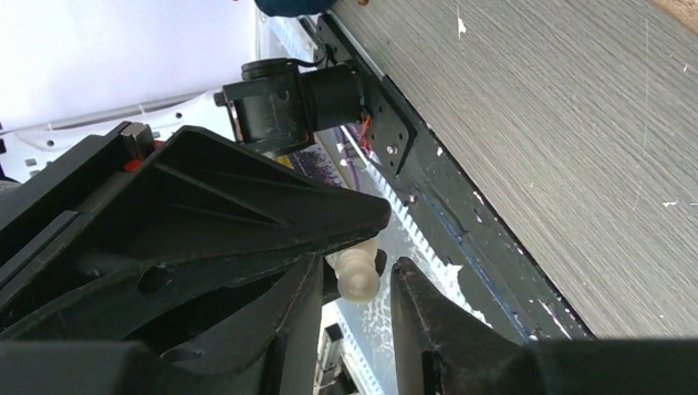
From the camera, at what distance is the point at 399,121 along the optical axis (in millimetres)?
456

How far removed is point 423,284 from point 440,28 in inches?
12.51

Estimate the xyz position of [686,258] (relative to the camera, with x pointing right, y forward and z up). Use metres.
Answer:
(0.184, 0.252, -0.033)

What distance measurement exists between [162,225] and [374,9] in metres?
0.367

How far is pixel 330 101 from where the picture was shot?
0.481m

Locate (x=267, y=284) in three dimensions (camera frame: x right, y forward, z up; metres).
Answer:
(-0.030, 0.175, -0.032)

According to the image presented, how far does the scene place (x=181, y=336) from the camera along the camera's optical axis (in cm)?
15.9

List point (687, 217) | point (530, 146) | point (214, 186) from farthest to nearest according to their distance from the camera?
point (530, 146)
point (687, 217)
point (214, 186)

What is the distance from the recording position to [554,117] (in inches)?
11.97

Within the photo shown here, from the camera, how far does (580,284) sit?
325 mm

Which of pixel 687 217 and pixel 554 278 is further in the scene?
pixel 554 278

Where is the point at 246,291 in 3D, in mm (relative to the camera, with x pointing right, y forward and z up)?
(-36, 171, -33)

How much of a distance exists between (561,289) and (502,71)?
0.163m

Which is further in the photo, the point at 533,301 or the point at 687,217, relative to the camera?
the point at 533,301

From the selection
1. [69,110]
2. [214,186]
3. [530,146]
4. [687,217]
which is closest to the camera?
[214,186]

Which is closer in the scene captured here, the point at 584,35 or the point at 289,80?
the point at 584,35

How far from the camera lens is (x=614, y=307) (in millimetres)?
305

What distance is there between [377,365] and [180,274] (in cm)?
64.1

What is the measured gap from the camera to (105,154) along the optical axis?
0.158 meters

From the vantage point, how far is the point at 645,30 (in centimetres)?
23.7

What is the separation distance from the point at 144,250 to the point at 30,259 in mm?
29

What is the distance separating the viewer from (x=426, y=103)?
0.426 meters

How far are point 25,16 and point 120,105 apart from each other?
181 millimetres
